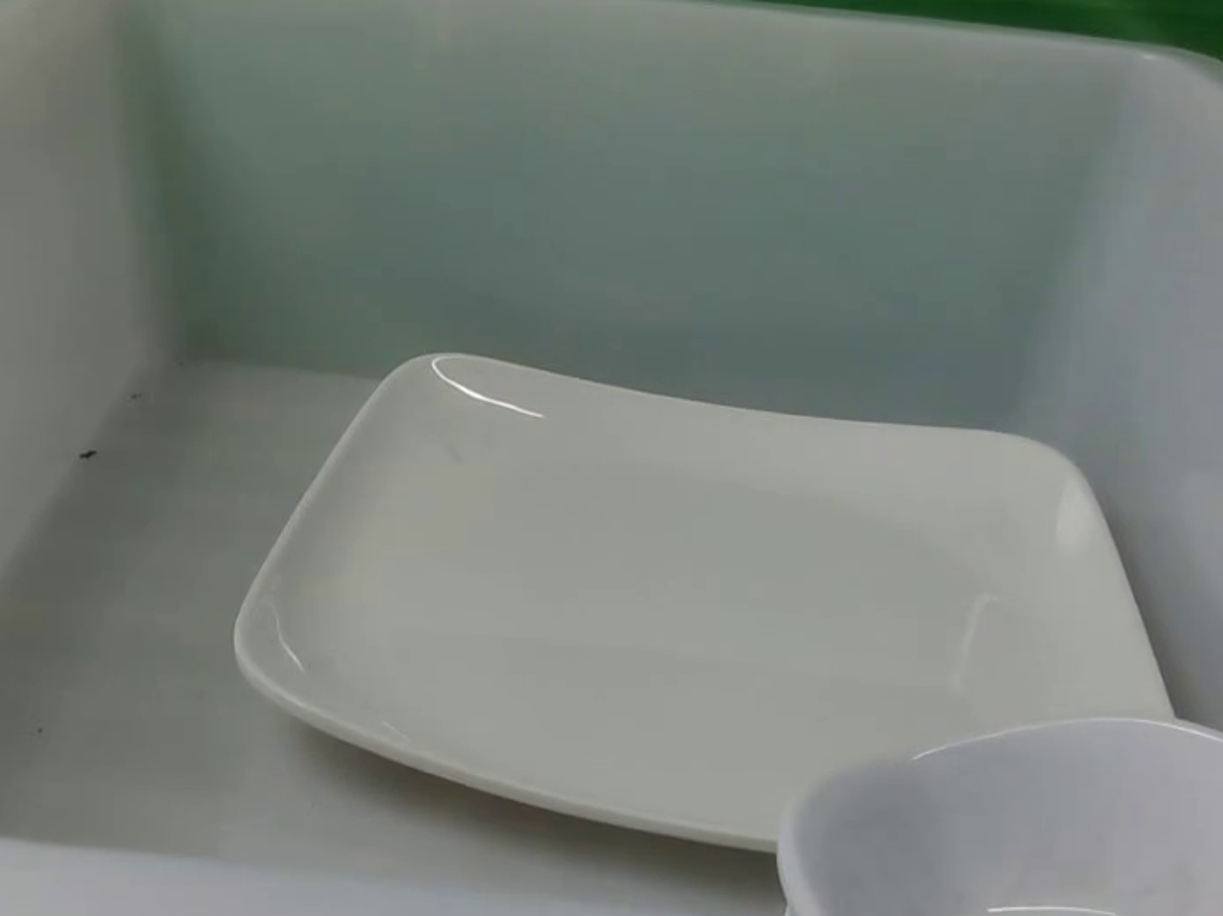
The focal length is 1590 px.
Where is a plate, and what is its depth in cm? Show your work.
Pixel: (634, 602)
Edges: (271, 553), (1160, 683)
Size in the image = sqrt((1160 - 271)**2 + (683 - 553)**2) = 898 px
Actual size ~ 25.2 cm
Distance = focal length * actual size / size in the image = 1590 * 25.2 / 898 = 44.6 cm
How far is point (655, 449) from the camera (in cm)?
55.6
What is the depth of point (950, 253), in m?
0.572
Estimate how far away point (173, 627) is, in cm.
44.3
